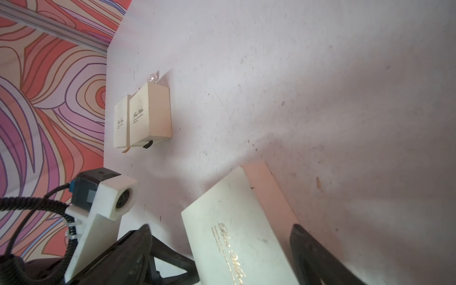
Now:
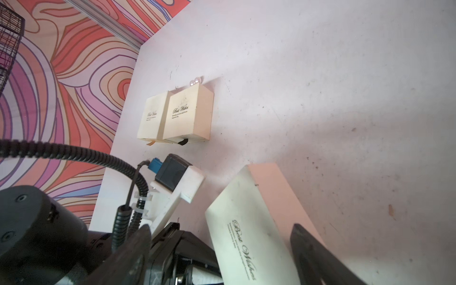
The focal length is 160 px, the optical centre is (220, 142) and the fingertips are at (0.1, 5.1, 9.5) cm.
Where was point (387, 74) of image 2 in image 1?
[307, 34]
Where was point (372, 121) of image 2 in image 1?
[298, 91]
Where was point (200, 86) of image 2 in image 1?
[150, 85]
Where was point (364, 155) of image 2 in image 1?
[293, 129]
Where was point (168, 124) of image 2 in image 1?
[131, 129]
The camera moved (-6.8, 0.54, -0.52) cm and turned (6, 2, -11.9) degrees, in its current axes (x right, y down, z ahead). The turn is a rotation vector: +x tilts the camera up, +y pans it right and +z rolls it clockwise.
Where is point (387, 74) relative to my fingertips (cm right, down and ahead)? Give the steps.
Match in image 1: (307, 34)
Lens distortion: small
With the camera's turn undone = (307, 34) rotated by (-6, -2, 11.9) degrees = (313, 76)
Parallax in x = 313 - 387 = -74 px
Pixels from centre = 313 - 220 = 93 px
Depth = (focal length · move right - pixels from centre · move ahead) / parallax = (160 · (-6.8) - 93 · (-0.52)) / (-74) = (-1088 - (-48.36)) / (-74) = -1039.64 / (-74) = 14.0 cm
Right of the camera ≈ 14.7 cm
Down from the camera ≈ -5.6 cm
Offset = (right, down, depth) - fingertips = (14.7, -5.6, 14.0) - (0.1, 5.1, 9.5) = (14.6, -10.7, 4.5) cm
Between the fingers? no
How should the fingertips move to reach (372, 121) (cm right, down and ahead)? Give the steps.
Match in image 1: (298, 91)
Lens distortion: small
With the camera's turn undone = (298, 91) rotated by (-6, -2, 11.9) degrees = (296, 125)
Parallax in x = 296 - 372 = -76 px
Pixels from centre = 296 - 220 = 76 px
Depth = (focal length · move right - pixels from centre · move ahead) / parallax = (160 · (-6.8) - 76 · (-0.52)) / (-76) = (-1088 - (-39.52)) / (-76) = -1048.48 / (-76) = 13.8 cm
Right of the camera ≈ 13.2 cm
Down from the camera ≈ -1.6 cm
Offset = (right, down, depth) - fingertips = (13.2, -1.6, 13.8) - (0.1, 5.1, 9.5) = (13.1, -6.7, 4.3) cm
Between the fingers? no
